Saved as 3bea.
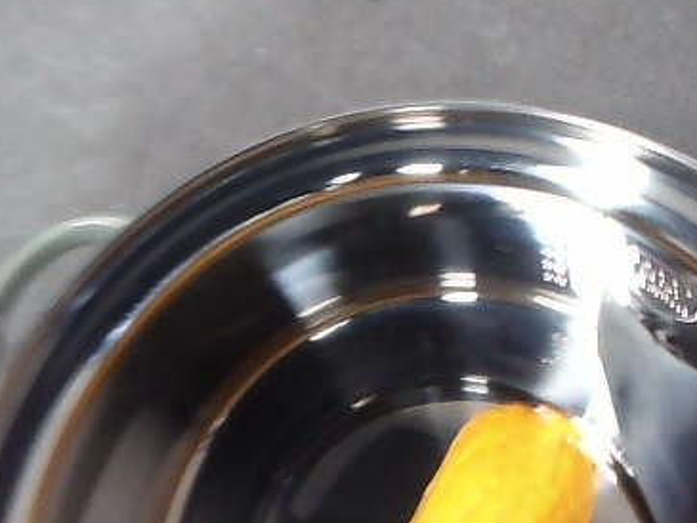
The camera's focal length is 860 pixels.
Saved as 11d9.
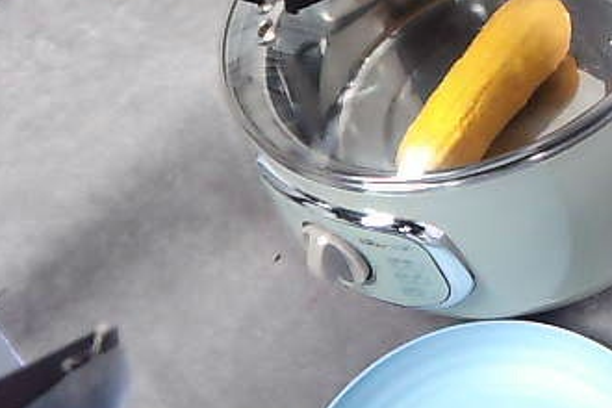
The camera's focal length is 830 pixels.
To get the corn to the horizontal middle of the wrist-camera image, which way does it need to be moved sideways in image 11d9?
Left
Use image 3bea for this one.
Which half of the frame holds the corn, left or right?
Right
